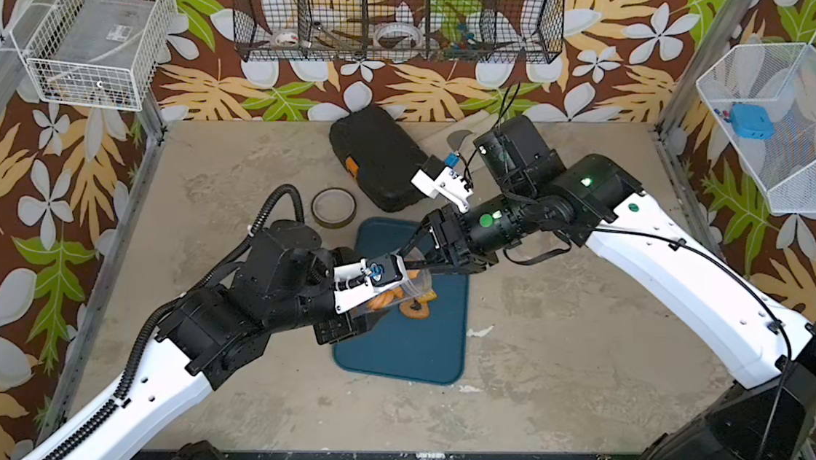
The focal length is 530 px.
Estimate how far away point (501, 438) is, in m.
0.824
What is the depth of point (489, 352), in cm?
90.4
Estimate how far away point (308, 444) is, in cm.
81.4
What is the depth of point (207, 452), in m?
0.686
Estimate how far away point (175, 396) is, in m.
0.460
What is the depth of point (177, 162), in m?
1.188
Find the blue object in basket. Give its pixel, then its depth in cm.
(747, 120), 87.7 cm
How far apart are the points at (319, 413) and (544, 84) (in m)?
0.823
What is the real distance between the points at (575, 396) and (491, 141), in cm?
51.3
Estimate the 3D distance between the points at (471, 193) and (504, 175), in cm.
7.5
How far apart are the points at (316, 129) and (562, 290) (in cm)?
63.8
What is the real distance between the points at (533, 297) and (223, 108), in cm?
79.6
